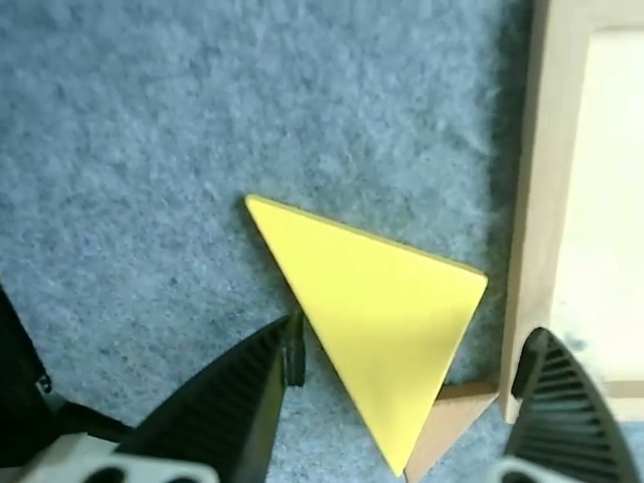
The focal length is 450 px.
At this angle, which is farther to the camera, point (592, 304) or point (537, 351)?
point (592, 304)

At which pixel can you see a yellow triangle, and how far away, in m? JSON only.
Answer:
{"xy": [377, 313], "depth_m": 0.124}

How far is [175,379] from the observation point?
0.148 m

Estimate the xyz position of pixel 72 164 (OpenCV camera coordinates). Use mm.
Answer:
(-68, -20, 119)

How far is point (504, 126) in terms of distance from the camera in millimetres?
112

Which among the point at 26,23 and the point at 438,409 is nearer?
the point at 26,23

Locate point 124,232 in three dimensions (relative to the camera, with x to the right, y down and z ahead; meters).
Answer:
(-0.058, -0.002, 0.127)

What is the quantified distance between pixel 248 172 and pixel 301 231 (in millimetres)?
21

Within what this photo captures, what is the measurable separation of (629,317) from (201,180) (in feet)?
0.417

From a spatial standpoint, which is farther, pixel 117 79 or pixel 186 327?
pixel 186 327

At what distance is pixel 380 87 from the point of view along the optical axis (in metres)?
0.109

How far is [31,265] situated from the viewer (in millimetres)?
131

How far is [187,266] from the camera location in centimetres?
13.1

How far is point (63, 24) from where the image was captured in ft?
0.342

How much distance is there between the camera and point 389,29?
104mm

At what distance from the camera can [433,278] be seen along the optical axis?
0.120 metres

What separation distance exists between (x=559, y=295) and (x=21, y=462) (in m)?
0.186
